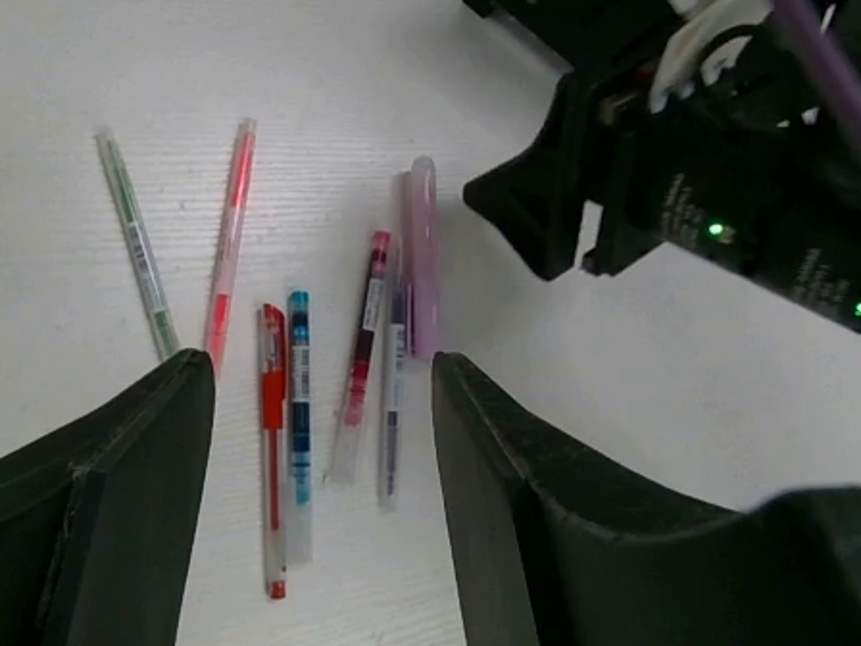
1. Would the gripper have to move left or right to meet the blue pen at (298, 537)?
left
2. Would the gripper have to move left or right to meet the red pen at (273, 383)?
left
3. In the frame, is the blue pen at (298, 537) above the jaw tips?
no
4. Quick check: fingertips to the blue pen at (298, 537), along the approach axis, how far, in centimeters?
6.0
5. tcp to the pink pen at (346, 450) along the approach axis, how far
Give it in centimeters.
10.3
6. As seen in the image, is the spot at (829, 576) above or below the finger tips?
below
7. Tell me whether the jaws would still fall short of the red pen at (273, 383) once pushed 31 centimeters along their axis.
no
